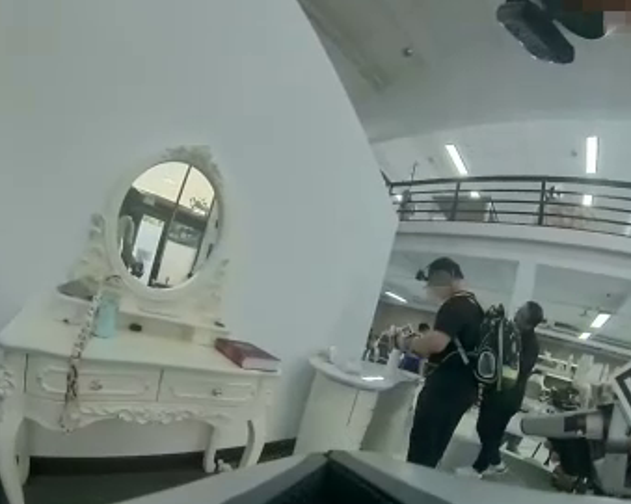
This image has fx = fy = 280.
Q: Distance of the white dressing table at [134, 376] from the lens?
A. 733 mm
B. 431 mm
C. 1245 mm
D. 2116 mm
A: A
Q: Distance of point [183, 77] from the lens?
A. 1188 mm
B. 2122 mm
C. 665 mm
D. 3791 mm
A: A
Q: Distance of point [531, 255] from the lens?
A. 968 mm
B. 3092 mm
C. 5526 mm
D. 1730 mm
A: B
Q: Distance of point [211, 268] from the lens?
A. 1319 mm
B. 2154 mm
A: A
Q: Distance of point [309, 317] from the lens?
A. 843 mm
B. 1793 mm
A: B
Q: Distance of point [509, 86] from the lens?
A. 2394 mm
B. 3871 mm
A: B
